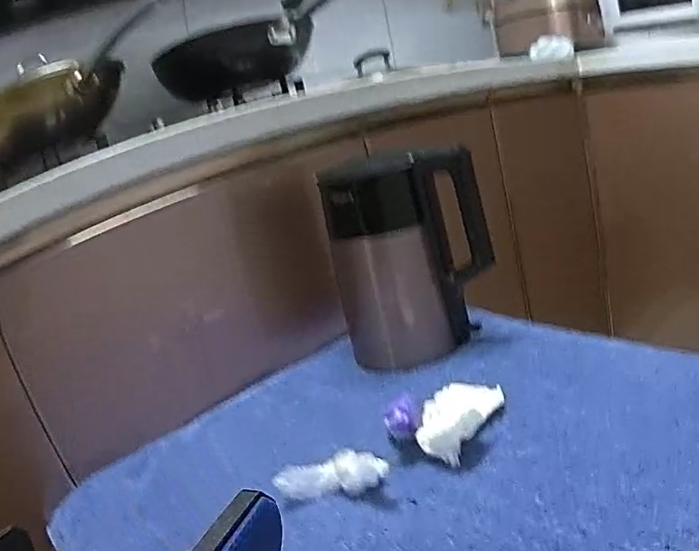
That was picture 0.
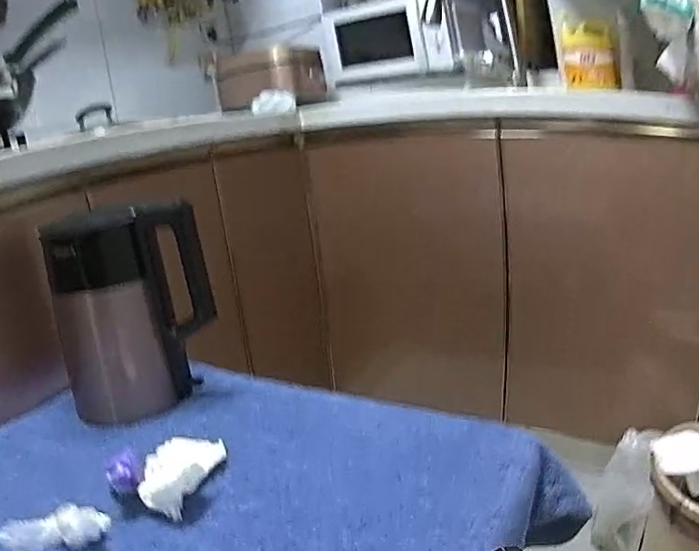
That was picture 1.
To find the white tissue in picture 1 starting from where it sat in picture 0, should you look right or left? left
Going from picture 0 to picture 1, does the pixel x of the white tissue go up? no
